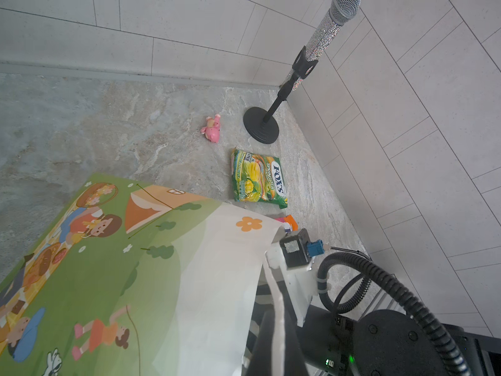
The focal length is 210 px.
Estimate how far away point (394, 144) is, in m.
0.607
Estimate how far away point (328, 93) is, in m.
0.709
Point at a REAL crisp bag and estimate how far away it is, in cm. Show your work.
Position in the image: (258, 184)
Edges: (256, 201), (263, 155)
Size in pixels = √((263 − 256)² + (201 − 155)²) = 47 px
True size ≈ 12.1 cm
Distance = focal length × true size ÷ size in pixels = 210 × 12.1 ÷ 47 = 54.1 cm
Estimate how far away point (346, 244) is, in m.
0.644
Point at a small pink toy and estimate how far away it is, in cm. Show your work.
Position in the image: (210, 129)
Edges: (209, 140), (211, 117)
Size in pixels = √((211 − 209)² + (140 − 117)²) = 23 px
True size ≈ 5.4 cm
Distance = focal length × true size ÷ size in pixels = 210 × 5.4 ÷ 23 = 49.3 cm
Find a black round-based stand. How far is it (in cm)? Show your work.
Position in the image: (263, 131)
Edges: (246, 111), (276, 139)
Size in pixels = √((276 − 246)² + (139 − 111)²) = 41 px
True size ≈ 11.5 cm
Distance = focal length × true size ÷ size in pixels = 210 × 11.5 ÷ 41 = 58.9 cm
